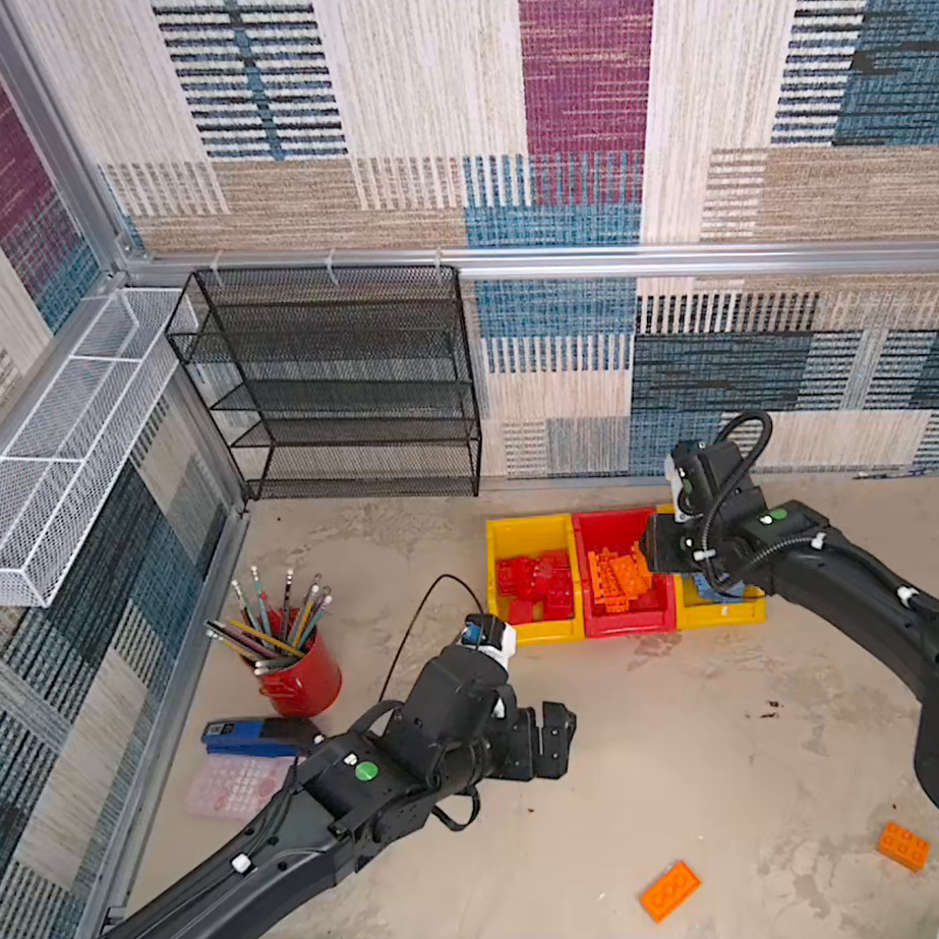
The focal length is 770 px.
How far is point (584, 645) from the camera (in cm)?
101.3
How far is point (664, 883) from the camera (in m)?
0.843
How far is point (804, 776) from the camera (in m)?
0.937
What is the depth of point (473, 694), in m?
0.581
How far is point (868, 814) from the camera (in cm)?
89.3
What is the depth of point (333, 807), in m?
0.534
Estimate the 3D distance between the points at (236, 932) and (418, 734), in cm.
17.1
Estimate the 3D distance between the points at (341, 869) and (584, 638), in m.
0.541
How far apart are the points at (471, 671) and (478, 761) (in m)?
0.097
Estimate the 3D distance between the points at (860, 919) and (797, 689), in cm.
28.2
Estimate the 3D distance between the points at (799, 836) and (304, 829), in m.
0.589
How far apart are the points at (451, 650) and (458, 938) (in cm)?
38.8
